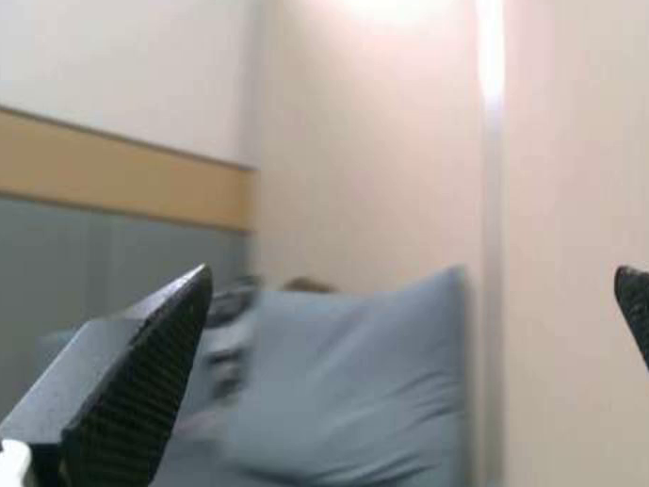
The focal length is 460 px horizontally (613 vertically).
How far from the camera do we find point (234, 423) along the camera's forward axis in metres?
1.204

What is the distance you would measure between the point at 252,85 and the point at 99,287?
820 mm

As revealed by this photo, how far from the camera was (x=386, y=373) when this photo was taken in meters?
1.040

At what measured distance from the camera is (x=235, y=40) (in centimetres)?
191.3

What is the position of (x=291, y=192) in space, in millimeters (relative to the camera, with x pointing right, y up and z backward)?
(-114, 138, -1732)

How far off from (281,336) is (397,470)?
0.437m

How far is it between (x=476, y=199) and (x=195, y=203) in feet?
3.800

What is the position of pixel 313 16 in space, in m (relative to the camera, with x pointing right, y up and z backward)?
(-0.033, 0.596, -1.657)

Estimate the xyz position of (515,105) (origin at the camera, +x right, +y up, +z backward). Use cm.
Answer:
(42.0, 22.8, -97.9)

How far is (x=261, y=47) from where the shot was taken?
197.9 cm

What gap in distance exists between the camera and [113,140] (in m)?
1.679

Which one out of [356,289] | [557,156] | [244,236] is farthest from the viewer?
[244,236]

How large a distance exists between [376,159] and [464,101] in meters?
0.328

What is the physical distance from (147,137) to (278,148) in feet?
1.511

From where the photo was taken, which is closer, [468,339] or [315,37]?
[468,339]

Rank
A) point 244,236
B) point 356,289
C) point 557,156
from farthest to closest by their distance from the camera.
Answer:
point 244,236 > point 356,289 > point 557,156

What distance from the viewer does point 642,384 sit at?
74.1 centimetres

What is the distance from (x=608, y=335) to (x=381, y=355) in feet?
1.574

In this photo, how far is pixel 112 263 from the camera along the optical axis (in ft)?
5.550

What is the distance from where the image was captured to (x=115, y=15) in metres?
1.672

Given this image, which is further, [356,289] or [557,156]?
[356,289]

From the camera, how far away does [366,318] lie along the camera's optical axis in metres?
1.128

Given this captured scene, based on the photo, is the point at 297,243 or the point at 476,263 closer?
the point at 476,263
